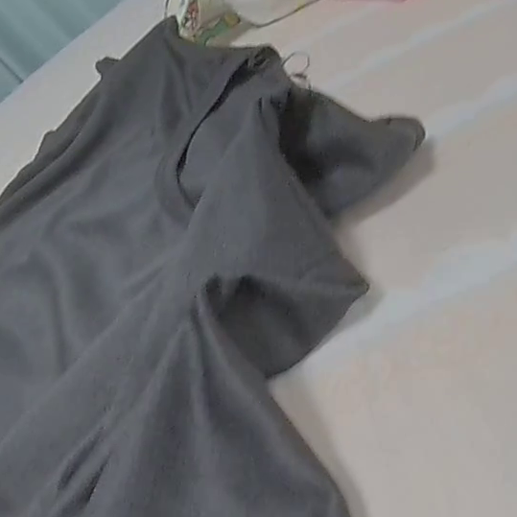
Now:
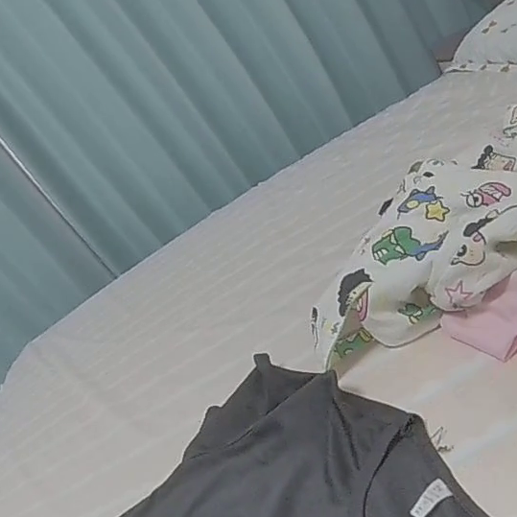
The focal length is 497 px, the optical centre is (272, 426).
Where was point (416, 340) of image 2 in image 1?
[294, 12]
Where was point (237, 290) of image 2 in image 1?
[122, 42]
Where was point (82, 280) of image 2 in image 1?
out of view
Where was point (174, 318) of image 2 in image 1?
[57, 90]
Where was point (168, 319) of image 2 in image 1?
[51, 93]
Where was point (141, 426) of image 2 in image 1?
out of view
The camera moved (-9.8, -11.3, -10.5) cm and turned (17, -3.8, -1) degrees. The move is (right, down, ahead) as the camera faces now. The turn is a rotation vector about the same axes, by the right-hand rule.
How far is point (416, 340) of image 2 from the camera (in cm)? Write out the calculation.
Same point in image 1: (294, 12)
Lens distortion: too large to triangulate
Depth by eye ≈ 46.6 cm
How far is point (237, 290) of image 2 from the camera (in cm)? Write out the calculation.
Same point in image 1: (122, 42)
Lens distortion: too large to triangulate
Depth by eye ≈ 80.9 cm
